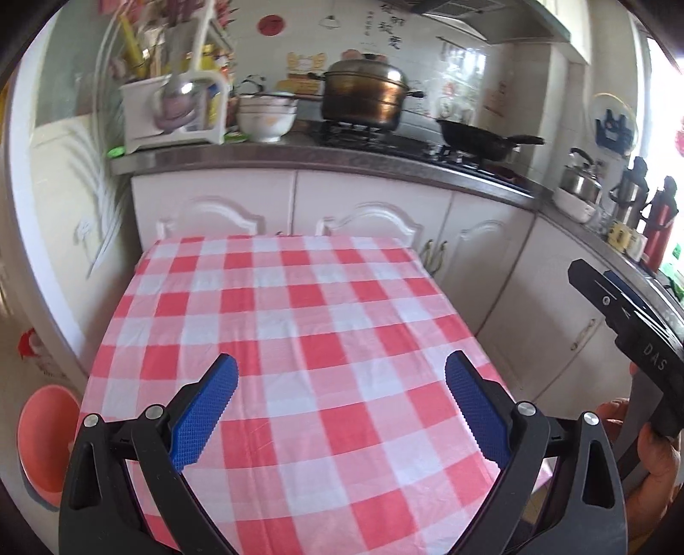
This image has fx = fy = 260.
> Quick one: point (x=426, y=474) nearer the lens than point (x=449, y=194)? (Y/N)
Y
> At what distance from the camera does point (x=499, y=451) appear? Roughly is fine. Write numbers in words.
six centimetres
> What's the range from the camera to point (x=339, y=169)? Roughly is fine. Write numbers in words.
fifty-four centimetres
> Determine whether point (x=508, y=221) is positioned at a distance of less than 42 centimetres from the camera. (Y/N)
N
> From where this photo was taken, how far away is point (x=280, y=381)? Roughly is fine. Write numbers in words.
twenty-nine centimetres
